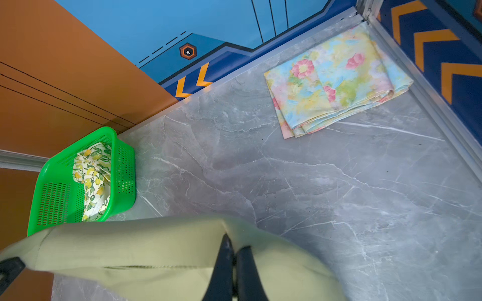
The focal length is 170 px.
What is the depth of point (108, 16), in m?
0.338
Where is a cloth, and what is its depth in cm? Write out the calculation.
Pixel: (342, 77)
Edge pixels: (317, 45), (351, 115)
Size in pixels = sqrt((351 - 317)**2 + (115 - 45)**2) = 78 px
Physical size ~ 17.3 cm
Depth = focal length * physical size / size in pixels = 170 * 17.3 / 78 = 37.7 cm
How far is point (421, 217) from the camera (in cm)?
28.2
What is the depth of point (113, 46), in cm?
38.7
